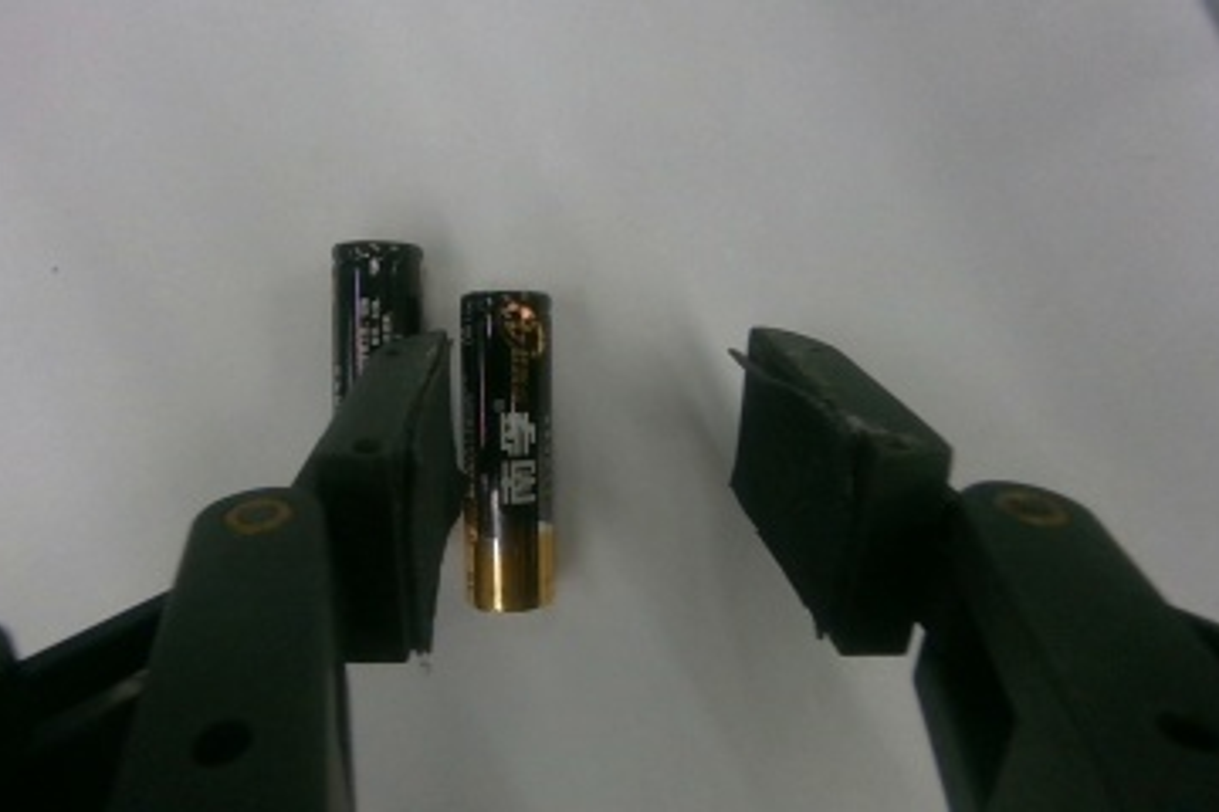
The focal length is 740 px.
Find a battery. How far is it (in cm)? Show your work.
Pixel: (502, 312)
Edge pixels: (504, 292), (510, 610)
Apparent span = √((510 - 504)² + (610 - 292)²) = 318 px
Actual span ≈ 4.8 cm
Depth = focal length · actual span / apparent span = 740 · 4.8 / 318 = 11.2 cm
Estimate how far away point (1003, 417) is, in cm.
11.9
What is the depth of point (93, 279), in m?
0.12
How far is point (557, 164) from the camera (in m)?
0.12
